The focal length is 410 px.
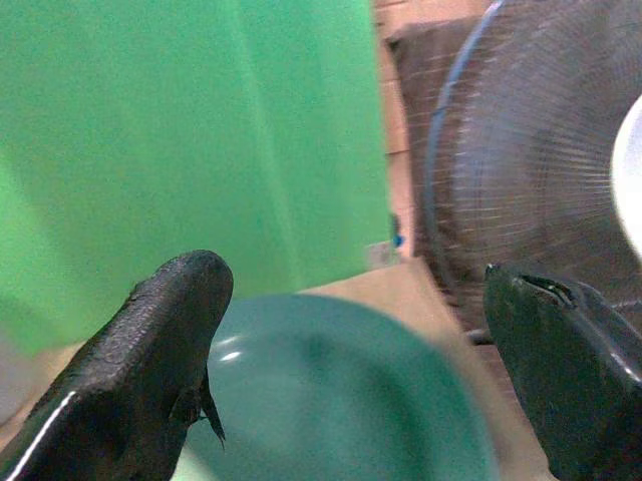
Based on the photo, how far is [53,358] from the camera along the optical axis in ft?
1.010

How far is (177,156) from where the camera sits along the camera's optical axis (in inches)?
10.27

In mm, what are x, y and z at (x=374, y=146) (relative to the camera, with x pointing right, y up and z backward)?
(34, 64, -280)

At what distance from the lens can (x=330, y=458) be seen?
213mm

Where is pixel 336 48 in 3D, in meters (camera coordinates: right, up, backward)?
(0.007, 0.115, -0.246)

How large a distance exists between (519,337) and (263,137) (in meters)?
0.215

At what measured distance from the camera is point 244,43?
0.237 metres

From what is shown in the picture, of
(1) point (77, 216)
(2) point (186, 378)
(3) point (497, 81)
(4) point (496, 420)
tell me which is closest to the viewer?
(2) point (186, 378)

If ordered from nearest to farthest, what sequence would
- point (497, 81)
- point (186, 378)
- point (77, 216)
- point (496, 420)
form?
point (186, 378)
point (496, 420)
point (77, 216)
point (497, 81)

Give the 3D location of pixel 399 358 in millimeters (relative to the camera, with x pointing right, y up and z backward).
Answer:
(43, -68, -233)

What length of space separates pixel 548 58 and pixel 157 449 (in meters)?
0.400

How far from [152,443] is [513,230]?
38.5cm

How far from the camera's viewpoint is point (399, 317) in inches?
11.85

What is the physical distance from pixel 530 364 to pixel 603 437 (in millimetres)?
19

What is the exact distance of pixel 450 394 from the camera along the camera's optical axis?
20.7 cm

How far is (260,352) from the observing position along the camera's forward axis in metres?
0.264

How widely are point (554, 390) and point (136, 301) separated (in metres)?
0.075

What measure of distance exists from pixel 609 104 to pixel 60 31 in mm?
414

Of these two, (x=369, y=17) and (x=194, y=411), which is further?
(x=369, y=17)

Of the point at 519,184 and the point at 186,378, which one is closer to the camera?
the point at 186,378

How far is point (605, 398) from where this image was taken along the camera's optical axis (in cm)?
6.1

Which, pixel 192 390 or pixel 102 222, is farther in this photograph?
pixel 102 222

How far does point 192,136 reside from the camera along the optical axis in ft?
0.842
